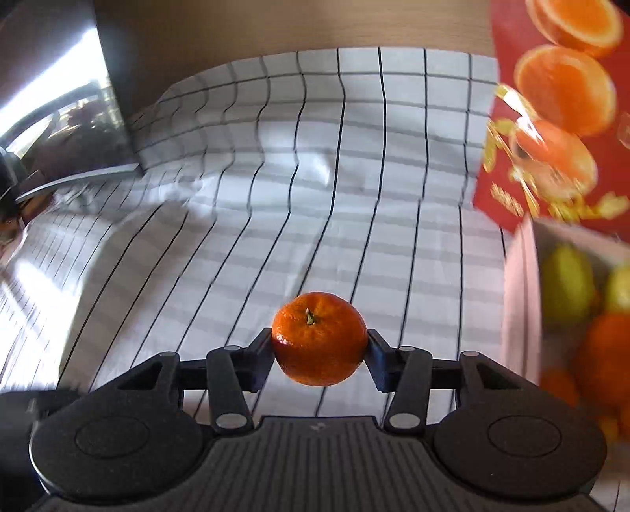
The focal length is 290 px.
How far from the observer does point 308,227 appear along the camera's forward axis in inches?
12.54

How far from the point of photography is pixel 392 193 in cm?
30.4

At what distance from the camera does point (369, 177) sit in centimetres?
29.9

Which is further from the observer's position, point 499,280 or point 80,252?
point 80,252

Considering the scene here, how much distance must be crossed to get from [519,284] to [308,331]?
0.177 meters

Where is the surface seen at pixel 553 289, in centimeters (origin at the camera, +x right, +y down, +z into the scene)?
(18.0, 1.9, 17.1)

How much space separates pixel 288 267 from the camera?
0.289 m

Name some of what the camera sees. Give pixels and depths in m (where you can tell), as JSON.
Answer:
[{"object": "dark shiny appliance", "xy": [60, 131]}, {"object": "pink box", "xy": [519, 299], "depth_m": 0.181}]

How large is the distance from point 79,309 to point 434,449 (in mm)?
373

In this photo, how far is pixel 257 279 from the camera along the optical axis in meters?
0.285

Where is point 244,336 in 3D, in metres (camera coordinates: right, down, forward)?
(-0.064, 0.063, 0.248)

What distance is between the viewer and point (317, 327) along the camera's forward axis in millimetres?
111

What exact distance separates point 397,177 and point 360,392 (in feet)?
0.709

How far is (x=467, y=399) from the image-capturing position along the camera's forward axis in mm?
62

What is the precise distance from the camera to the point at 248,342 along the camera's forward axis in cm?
24.4

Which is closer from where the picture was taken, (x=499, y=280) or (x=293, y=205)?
(x=499, y=280)

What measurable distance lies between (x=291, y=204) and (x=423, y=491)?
31.1 cm

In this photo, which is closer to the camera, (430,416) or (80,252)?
(430,416)
